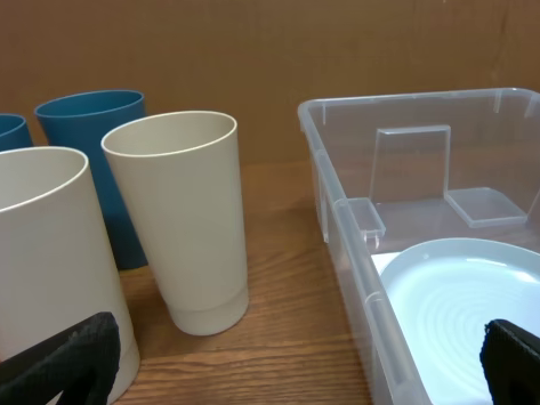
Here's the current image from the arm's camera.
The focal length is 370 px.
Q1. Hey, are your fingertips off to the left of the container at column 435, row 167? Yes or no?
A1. yes

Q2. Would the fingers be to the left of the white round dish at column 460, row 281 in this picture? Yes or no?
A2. yes

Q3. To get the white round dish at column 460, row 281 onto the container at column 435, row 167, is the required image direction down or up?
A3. up

